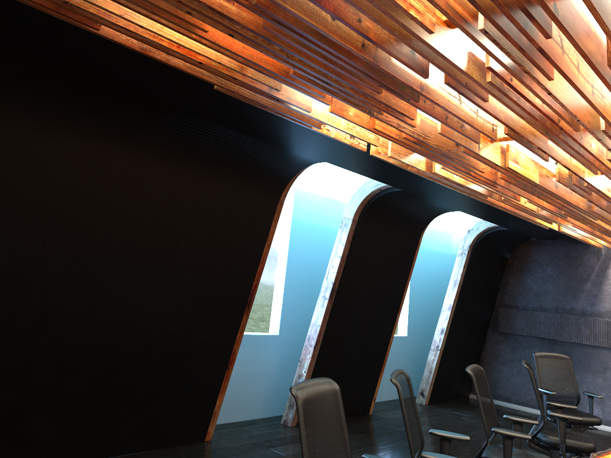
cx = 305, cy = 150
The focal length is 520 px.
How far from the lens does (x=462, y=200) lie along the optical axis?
678 cm

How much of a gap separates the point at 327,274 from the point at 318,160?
206cm

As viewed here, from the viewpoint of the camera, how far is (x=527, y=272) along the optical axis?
9.94 m

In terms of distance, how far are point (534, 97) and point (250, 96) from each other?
1.74m

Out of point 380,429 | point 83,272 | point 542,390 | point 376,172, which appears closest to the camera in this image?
point 83,272

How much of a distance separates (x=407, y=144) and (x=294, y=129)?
38.8 inches

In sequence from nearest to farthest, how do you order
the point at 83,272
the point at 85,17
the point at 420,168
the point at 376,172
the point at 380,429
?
the point at 85,17 < the point at 83,272 < the point at 420,168 < the point at 376,172 < the point at 380,429

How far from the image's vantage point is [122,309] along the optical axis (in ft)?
15.6

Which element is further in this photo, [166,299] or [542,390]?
[542,390]

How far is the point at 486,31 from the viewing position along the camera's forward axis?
2.28m

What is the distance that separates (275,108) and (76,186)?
190cm

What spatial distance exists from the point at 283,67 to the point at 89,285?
2.82m

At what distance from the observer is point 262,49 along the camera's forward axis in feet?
8.93

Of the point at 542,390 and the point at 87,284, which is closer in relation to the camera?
the point at 87,284

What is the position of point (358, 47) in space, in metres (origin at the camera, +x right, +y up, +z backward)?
(0.27, 0.52, -2.63)

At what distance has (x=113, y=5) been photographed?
250 cm

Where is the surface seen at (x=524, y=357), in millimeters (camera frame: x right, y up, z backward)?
(4022, -3798, -9598)

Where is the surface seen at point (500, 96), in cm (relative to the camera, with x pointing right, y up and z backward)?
(112, 31, -300)

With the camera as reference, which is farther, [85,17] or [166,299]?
[166,299]

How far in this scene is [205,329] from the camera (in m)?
5.44

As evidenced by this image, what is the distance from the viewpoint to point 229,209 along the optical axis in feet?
17.7

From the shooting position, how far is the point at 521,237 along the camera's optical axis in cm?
969

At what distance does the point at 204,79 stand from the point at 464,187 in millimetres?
3299
